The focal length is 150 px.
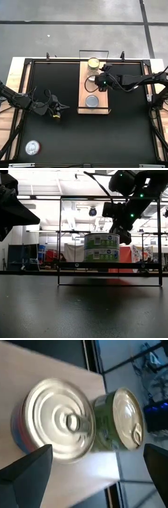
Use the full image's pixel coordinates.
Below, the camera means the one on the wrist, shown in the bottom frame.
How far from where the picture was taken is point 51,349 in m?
0.272

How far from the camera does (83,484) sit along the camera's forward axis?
0.680 ft

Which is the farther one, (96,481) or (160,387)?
(160,387)

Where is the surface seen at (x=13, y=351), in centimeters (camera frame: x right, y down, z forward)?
(-7.9, -8.1, 16.8)

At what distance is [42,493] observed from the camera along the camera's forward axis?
0.288 feet

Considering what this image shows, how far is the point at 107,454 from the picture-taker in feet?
0.842

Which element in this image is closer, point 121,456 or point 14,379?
point 14,379

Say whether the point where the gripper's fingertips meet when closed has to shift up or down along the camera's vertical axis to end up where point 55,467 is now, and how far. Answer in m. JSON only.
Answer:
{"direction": "down", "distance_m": 0.033}

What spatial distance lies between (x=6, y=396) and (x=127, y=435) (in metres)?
0.142

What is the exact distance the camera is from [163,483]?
8.3cm

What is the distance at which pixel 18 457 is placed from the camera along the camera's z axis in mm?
153

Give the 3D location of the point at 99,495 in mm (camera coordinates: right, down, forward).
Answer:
(25, 114, 242)

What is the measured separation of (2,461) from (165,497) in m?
0.135

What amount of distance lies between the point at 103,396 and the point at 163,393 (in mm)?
2984

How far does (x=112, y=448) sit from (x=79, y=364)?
0.690 feet

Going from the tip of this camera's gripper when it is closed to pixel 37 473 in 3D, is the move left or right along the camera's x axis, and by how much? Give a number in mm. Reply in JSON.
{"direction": "left", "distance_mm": 36}

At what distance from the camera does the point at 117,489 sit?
28.5cm

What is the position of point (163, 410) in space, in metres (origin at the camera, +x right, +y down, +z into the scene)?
(1.285, -0.214, 2.412)

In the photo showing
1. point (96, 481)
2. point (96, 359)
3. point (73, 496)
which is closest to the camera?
point (73, 496)

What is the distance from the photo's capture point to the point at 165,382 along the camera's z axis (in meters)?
2.767

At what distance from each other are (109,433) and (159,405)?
2618 millimetres

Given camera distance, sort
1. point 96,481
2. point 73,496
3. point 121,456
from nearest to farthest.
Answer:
point 73,496 < point 96,481 < point 121,456

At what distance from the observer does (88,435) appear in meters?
0.181

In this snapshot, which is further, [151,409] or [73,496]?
[151,409]

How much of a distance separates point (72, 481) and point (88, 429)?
71 mm

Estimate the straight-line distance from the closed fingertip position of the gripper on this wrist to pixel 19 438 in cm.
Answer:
9.0

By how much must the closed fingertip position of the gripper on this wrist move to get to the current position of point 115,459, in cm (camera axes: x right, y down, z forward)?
(4.5, 4.5, 16.2)
